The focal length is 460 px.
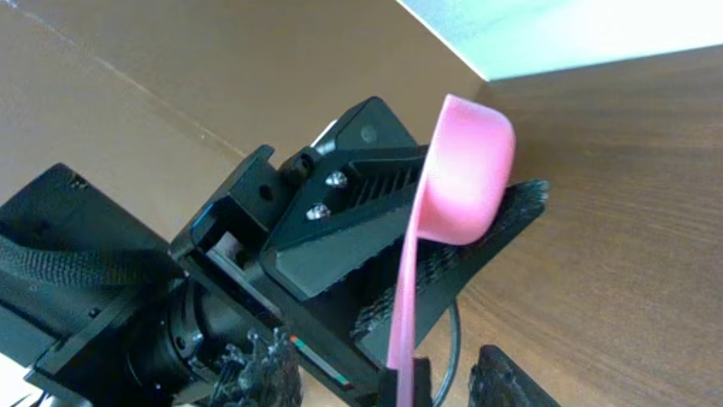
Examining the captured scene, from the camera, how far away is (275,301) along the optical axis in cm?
15.5

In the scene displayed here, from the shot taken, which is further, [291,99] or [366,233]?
[291,99]

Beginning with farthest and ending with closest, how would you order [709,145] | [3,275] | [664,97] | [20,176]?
[20,176] → [664,97] → [709,145] → [3,275]

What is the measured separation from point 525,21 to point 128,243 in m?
0.70

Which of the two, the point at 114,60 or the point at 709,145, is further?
the point at 114,60

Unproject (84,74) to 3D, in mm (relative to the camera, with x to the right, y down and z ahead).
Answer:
(-440, -206, 753)

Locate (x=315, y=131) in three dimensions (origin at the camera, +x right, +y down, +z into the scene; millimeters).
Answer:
(-85, -136, 873)

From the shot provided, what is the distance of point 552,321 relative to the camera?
50.3 cm

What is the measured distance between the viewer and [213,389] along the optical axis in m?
0.21

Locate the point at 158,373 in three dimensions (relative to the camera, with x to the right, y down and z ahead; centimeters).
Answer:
(-9.2, 7.7, 21.4)

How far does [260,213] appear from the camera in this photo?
0.17m

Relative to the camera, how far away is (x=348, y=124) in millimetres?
226

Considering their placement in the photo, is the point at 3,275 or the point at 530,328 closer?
the point at 3,275

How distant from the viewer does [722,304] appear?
1.218 ft

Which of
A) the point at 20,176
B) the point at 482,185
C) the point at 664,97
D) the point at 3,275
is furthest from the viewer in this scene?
the point at 20,176

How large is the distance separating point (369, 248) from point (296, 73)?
758mm

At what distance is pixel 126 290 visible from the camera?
20.7cm

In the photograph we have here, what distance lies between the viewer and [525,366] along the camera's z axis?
50.1cm

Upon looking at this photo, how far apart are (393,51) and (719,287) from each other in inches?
27.04

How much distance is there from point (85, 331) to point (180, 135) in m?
0.65

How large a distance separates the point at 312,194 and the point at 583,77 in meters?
0.67

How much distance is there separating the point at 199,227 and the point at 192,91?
716 millimetres

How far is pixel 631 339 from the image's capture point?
41.9 cm
